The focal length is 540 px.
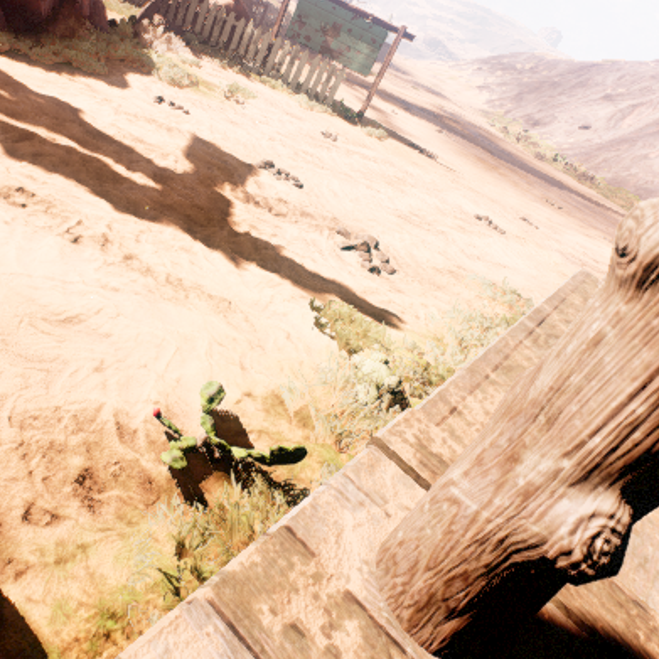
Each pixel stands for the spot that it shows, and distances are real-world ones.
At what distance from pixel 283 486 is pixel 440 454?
115cm

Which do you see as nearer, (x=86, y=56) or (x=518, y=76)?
(x=86, y=56)

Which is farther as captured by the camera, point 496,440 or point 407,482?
point 407,482

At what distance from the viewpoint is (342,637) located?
107 cm

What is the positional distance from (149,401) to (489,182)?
1356 cm

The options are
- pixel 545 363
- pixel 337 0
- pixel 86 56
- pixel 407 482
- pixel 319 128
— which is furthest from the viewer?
pixel 337 0

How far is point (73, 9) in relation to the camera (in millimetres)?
7013

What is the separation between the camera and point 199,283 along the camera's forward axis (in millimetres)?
3794

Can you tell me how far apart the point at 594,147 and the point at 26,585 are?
1664 inches

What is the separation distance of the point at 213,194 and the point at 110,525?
383cm

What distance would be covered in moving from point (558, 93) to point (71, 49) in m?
55.3

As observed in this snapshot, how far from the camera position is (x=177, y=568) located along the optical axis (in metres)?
2.04

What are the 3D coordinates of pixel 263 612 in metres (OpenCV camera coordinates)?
(-0.13, 0.52, 1.03)

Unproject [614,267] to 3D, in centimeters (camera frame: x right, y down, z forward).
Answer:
(44, -10, 88)

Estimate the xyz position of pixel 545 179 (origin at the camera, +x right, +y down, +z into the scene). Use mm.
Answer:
(8723, -6217, 22552)

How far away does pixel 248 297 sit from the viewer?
394 cm

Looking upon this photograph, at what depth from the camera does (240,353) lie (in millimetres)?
3342

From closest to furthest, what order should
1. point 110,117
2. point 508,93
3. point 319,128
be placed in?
point 110,117 < point 319,128 < point 508,93

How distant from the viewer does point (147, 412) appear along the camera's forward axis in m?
2.58

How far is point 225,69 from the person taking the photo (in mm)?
11404

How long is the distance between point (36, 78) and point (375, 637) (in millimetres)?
6614

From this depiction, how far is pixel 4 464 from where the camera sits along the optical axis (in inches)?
79.4
